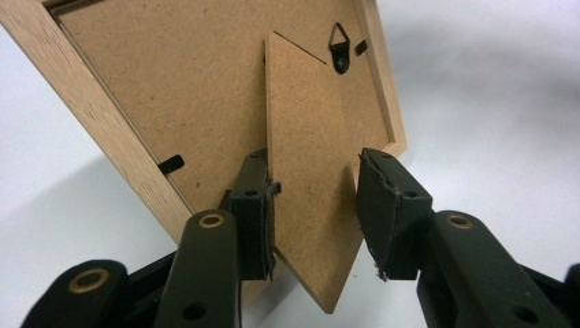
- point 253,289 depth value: 12 centimeters.
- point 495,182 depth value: 17 centimeters.
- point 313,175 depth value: 10 centimeters.
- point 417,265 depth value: 7 centimeters.
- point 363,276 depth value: 14 centimeters.
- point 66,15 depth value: 9 centimeters.
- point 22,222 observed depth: 15 centimeters.
